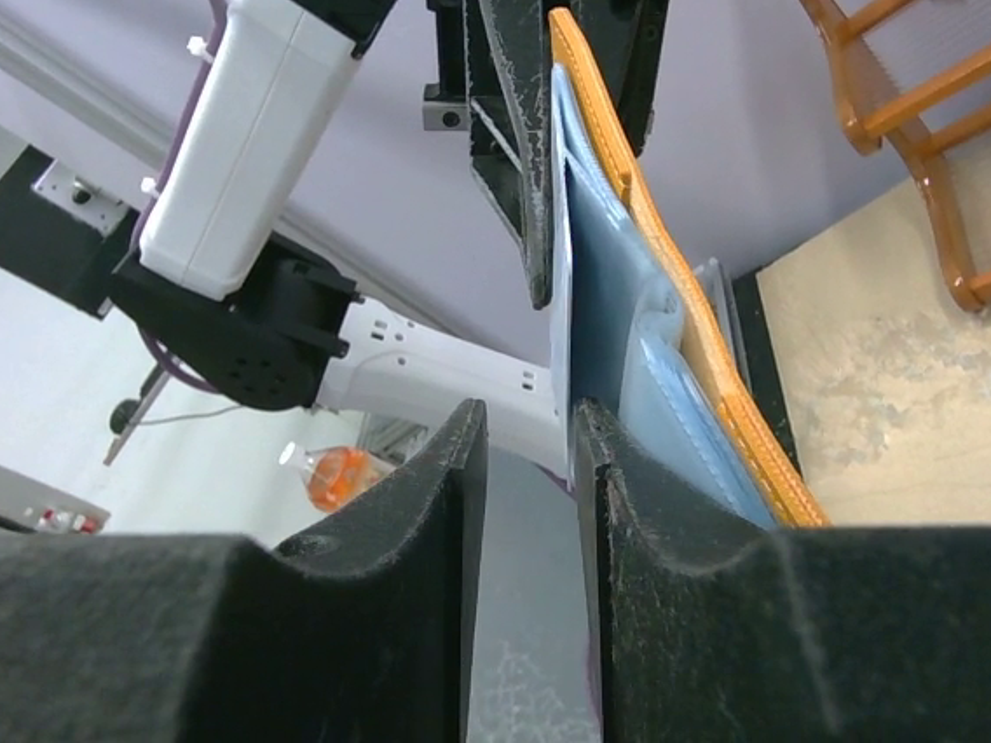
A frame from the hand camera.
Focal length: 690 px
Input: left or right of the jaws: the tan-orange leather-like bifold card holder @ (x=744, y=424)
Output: Right
